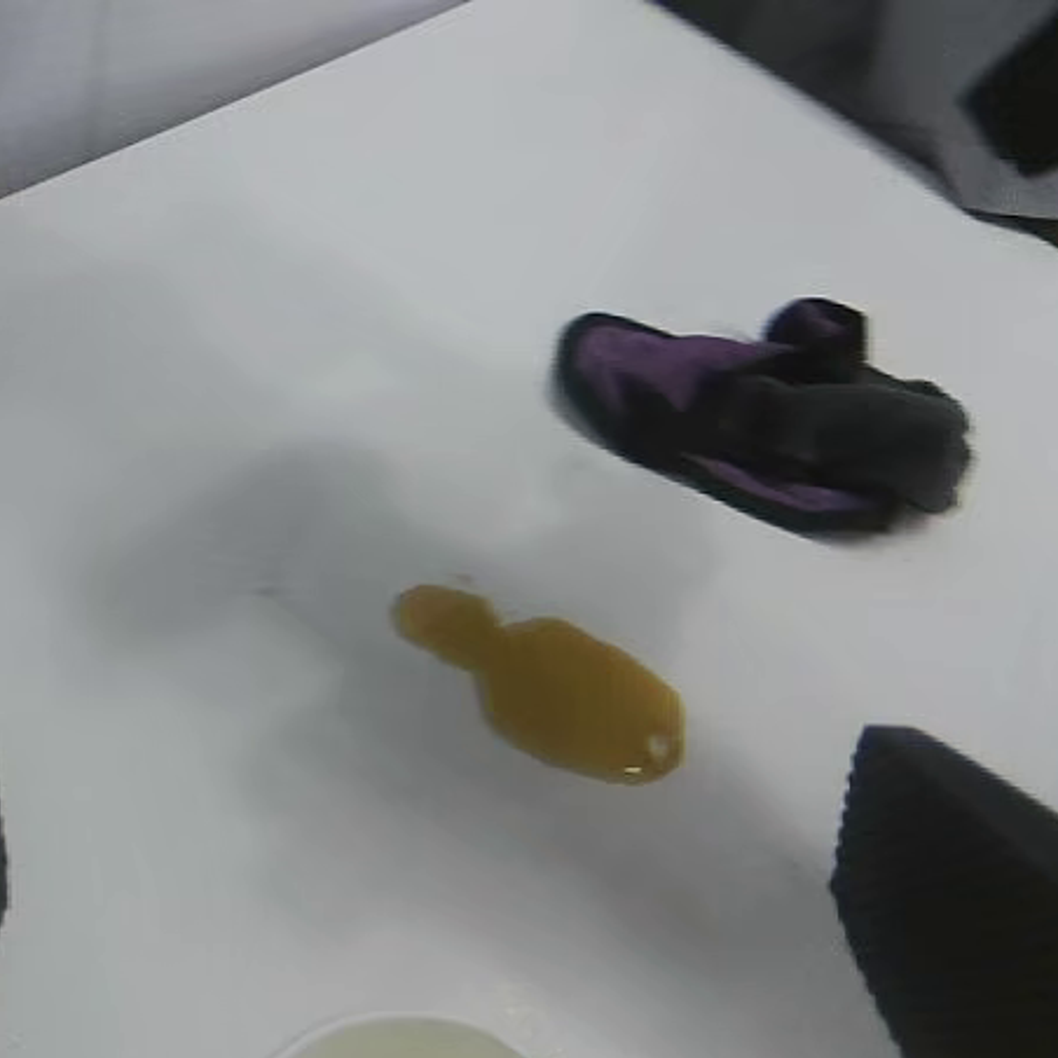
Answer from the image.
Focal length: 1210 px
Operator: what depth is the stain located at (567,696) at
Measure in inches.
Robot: 13.5 in.
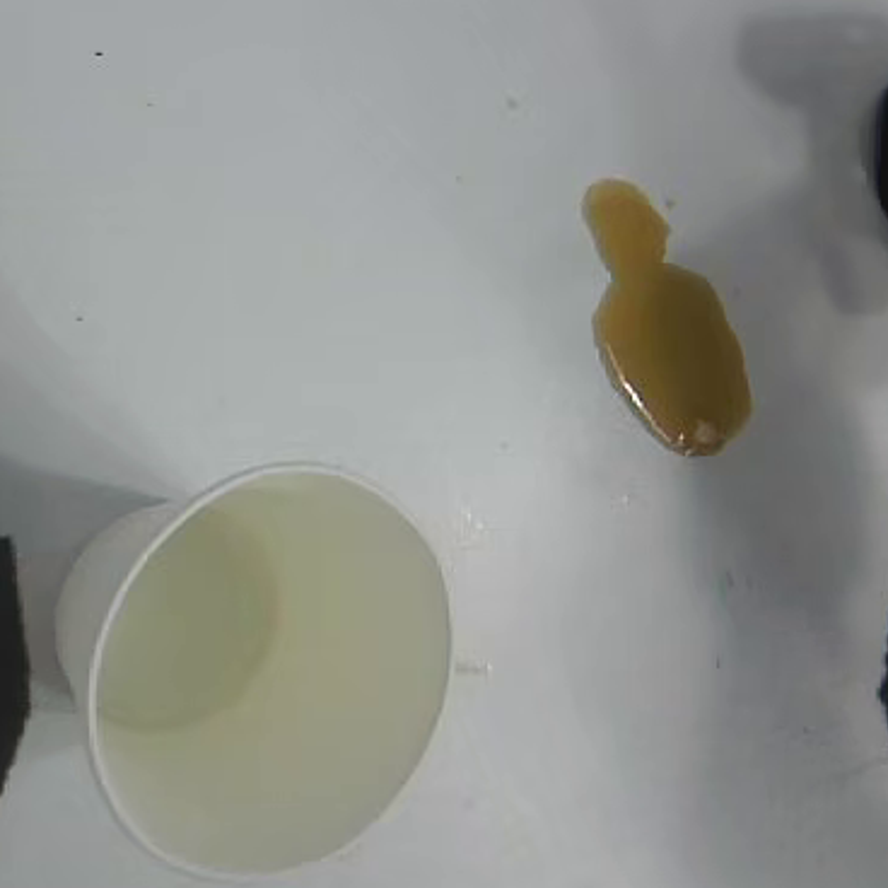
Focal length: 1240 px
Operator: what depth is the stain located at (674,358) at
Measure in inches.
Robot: 14.7 in.
